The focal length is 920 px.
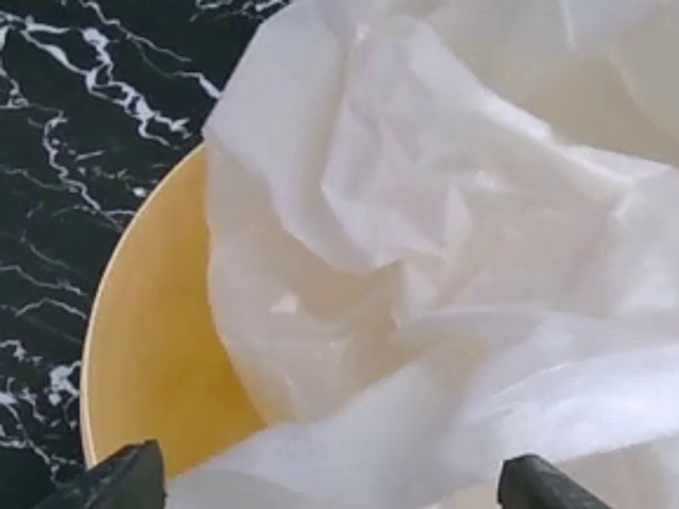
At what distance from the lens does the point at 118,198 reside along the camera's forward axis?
1.991ft

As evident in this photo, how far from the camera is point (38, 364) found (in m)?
0.55

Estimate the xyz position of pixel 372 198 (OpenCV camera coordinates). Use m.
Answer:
(0.009, -0.015, 0.260)

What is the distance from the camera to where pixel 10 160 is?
616mm

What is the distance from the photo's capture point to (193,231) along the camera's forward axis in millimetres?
345

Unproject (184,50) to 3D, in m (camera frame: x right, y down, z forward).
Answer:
(-0.109, -0.142, 0.664)

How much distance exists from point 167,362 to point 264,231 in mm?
86

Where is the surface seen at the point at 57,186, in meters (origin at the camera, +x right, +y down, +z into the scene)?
(-0.184, -0.044, 0.608)

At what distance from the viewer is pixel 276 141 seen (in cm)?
27.8

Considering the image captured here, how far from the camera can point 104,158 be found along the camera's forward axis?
2.033 ft

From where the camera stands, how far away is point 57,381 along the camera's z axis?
1.793 feet

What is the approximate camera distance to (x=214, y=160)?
291mm

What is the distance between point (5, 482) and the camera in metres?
0.52
